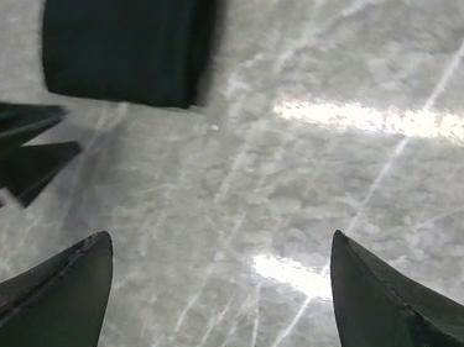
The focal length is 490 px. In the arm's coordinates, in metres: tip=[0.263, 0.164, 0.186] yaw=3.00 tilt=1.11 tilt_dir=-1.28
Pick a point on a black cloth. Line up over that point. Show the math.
Black cloth: pixel (131, 1)
Where the gripper would land: (424, 234)
Gap right in the picture ≈ -0.249 m
Gap up in the picture ≈ 0.205 m
Picture right, in the arm's axes = (cos(yaw), sin(yaw)) = (cos(3.00), sin(3.00)) = (-0.990, 0.141)
Picture up, in the arm's axes = (-sin(yaw), cos(yaw)) = (-0.141, -0.990)
Move = gap right * picture right + gap up * picture up = -0.249 * (-0.990, 0.141) + 0.205 * (-0.141, -0.990) = (0.218, -0.238) m
Target = tip + move = (0.263, 0.164) + (0.218, -0.238) = (0.481, -0.074) m
Length of the move = sqrt(0.218^2 + (-0.238)^2) = 0.323 m
Lined up before the move (within 0.02 m)? 0.323 >= 0.02, so no
